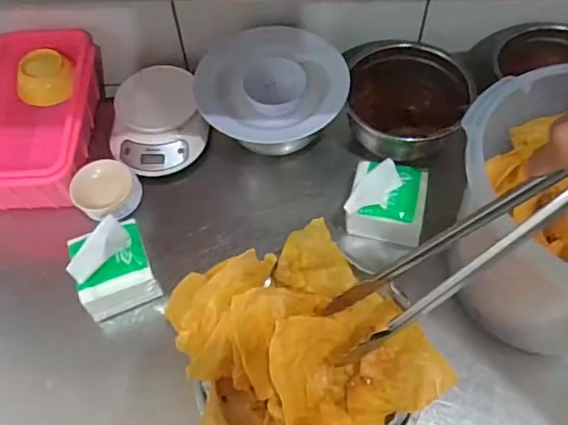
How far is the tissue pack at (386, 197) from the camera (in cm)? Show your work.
Opposite edges: (389, 158), (373, 239)
Real size ~ 11.4 cm
Size in pixels = sqrt((389 - 373)**2 + (239 - 158)**2) = 83 px
Focal length ~ 530 px
Depth = focal length * real size / size in pixels = 530 * 11.4 / 83 = 72.8 cm
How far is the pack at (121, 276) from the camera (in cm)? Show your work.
Opposite edges: (89, 232), (120, 313)
Real size ~ 11.4 cm
Size in pixels = sqrt((120 - 89)**2 + (313 - 232)**2) = 87 px
Depth = focal length * real size / size in pixels = 530 * 11.4 / 87 = 69.4 cm
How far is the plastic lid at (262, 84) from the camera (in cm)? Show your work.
Opposite edges: (193, 84), (350, 84)
Real size ~ 23.4 cm
Size in pixels = 350 - 193 = 157 px
Depth = focal length * real size / size in pixels = 530 * 23.4 / 157 = 79.0 cm
